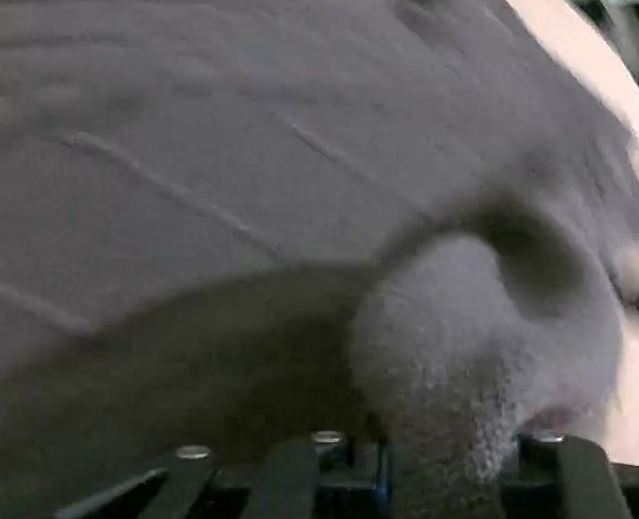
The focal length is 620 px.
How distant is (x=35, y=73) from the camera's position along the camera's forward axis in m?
0.212

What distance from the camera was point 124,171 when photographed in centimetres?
21.8

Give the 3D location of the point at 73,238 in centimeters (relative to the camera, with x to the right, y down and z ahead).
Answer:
(-8.2, -0.7, 19.5)

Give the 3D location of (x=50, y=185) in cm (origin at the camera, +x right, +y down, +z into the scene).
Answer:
(-9.3, -2.6, 19.8)

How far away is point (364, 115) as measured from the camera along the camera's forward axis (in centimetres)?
31.0

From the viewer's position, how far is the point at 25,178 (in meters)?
0.194

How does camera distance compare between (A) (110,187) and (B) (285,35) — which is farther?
(B) (285,35)

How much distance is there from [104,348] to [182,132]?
9.7 cm

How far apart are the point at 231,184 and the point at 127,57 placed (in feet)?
0.235

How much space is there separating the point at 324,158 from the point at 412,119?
0.261 feet

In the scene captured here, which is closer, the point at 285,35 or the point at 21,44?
the point at 21,44

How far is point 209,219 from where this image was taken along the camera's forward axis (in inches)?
9.02

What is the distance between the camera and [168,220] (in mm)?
219

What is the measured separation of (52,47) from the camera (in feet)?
0.728

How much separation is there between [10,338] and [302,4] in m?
0.241

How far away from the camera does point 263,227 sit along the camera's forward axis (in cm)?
24.1

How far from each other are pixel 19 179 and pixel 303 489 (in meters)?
0.157

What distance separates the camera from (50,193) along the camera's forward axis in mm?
197

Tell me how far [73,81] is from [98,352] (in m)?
0.107

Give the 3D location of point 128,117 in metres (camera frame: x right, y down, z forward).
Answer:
(-0.075, -0.055, 0.229)
